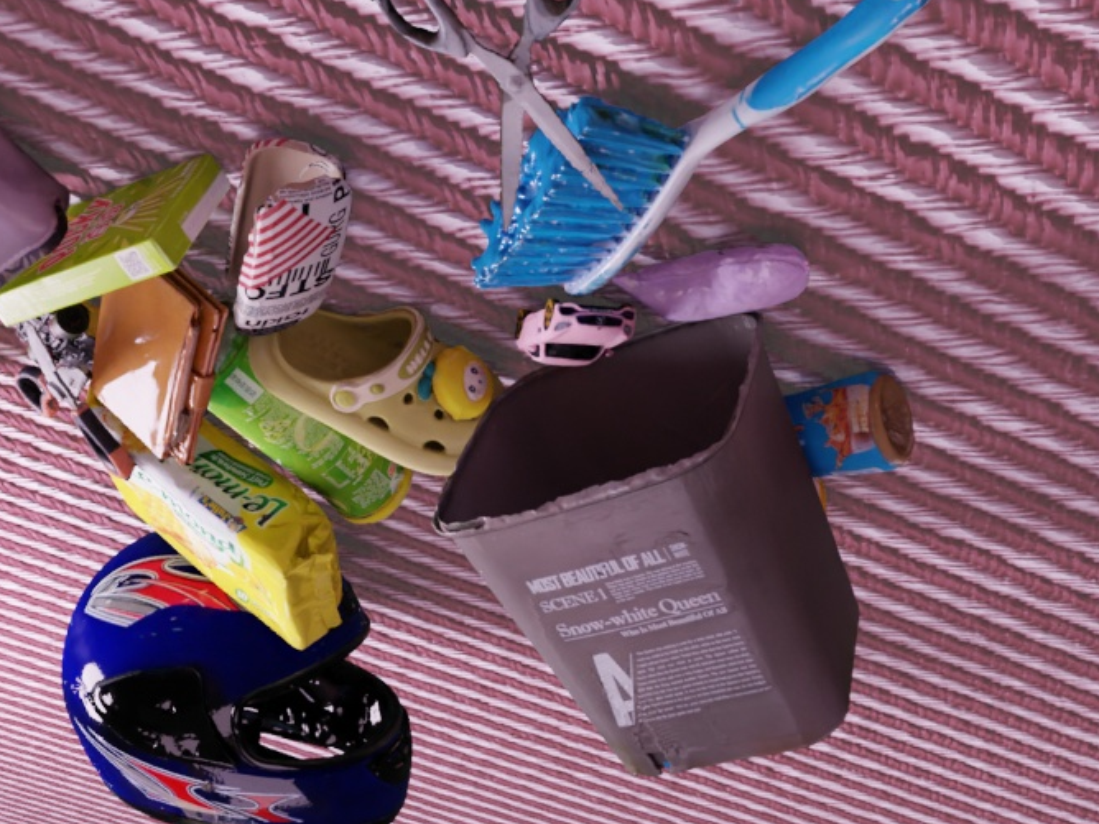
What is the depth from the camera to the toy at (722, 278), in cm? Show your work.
Edges: (622, 289), (806, 258)
True span across the line of sight ~ 11.1 cm
Span in pixels = sqrt((806 - 622)**2 + (289 - 258)**2) = 187 px
Focal length ~ 1510 px
Distance from the camera = focal length * true span / span in pixels = 1510 * 11.1 / 187 = 89.6 cm
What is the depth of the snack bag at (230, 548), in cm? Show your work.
Edges: (137, 466), (328, 632)
True span across the line of sight ~ 19.8 cm
Span in pixels = sqrt((328 - 137)**2 + (632 - 466)**2) = 253 px
Distance from the camera = focal length * true span / span in pixels = 1510 * 19.8 / 253 = 118.2 cm
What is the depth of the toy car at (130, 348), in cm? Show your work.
Edges: (19, 326), (225, 325)
True span across the line of sight ~ 15.0 cm
Span in pixels = sqrt((225 - 19)**2 + (326 - 325)**2) = 206 px
Distance from the camera = focal length * true span / span in pixels = 1510 * 15.0 / 206 = 110.0 cm
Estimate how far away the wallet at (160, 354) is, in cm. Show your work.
Edges: (179, 268), (178, 463)
True span across the line of sight ~ 12.9 cm
Span in pixels = sqrt((179 - 178)**2 + (463 - 268)**2) = 195 px
Distance from the camera = focal length * true span / span in pixels = 1510 * 12.9 / 195 = 99.9 cm
